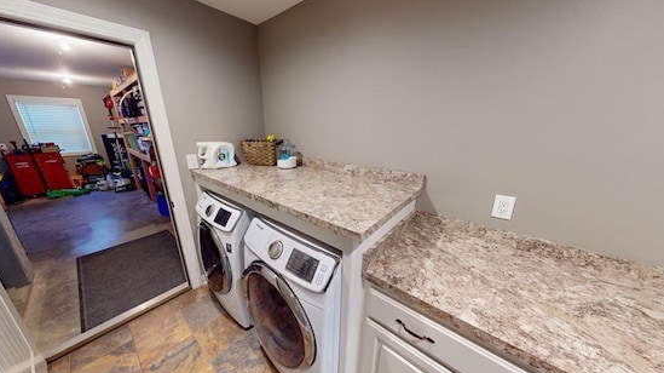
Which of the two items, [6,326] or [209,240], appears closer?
[6,326]

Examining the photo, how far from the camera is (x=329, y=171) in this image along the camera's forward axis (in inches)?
65.8

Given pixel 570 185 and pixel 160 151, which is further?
pixel 160 151

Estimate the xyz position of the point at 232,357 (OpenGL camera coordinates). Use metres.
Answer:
(-0.61, -1.03, -1.33)

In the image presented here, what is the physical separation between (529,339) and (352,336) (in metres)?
0.60

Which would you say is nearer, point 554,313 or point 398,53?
point 554,313

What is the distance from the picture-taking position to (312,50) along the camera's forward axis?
1557 mm

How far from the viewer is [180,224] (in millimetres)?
1662

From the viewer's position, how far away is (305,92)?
168cm

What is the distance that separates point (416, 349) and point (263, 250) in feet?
2.36

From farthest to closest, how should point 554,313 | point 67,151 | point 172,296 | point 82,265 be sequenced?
point 67,151, point 82,265, point 172,296, point 554,313

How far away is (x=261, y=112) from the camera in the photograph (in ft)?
6.62

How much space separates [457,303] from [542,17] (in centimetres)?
110

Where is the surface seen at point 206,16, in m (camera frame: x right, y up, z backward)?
(-0.89, 1.19, -1.52)

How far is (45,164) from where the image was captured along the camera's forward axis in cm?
409

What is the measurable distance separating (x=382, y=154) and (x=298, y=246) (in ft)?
2.60

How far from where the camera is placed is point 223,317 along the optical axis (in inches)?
62.7

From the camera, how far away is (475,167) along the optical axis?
1120 millimetres

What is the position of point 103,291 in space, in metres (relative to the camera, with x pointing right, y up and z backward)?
(-1.89, -0.86, -1.77)

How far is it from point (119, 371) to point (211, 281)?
607 millimetres

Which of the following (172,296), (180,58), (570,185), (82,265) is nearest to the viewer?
(570,185)

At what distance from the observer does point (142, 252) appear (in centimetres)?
225

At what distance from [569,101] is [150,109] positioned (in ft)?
6.97
